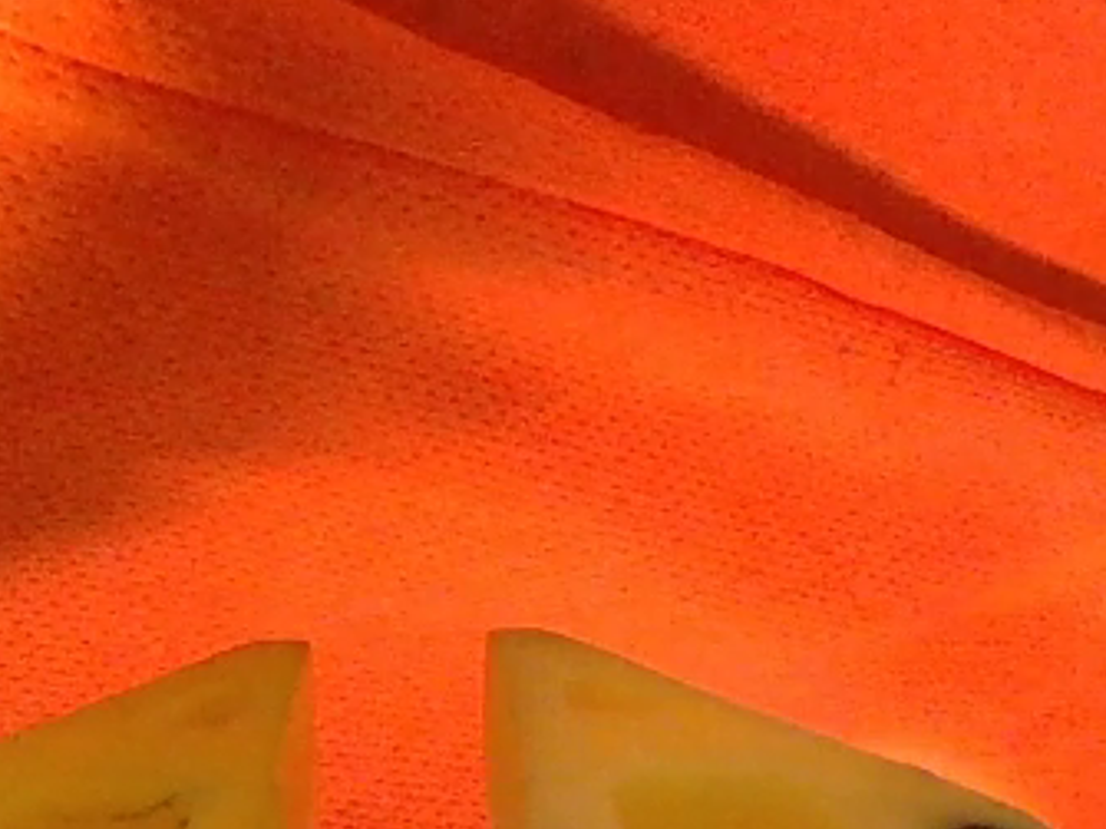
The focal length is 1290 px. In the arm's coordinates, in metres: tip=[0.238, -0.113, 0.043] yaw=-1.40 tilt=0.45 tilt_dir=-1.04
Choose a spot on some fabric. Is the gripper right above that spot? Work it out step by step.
Fabric: pixel (876, 94)
Going straight down, the gripper lands at: (294, 551)
Error right in the picture ≈ 0.068 m
Error up in the picture ≈ 0.034 m
Picture right, in the arm's axes = (cos(yaw), sin(yaw)) = (cos(-1.40), sin(-1.40)) = (0.170, -0.985)
Picture up, in the arm's axes = (-sin(yaw), cos(yaw)) = (0.985, 0.170)
Move = error right * picture right + error up * picture up = 0.068 * (0.170, -0.985) + 0.034 * (0.985, 0.170) = (0.045, -0.061) m
Goal = tip + move = (0.238, -0.113) + (0.045, -0.061) = (0.283, -0.174) m
Distance to move = sqrt(0.045^2 + (-0.061)^2) = 0.076 m
Lined up (within 0.02 m)? 0.076 >= 0.02, so no
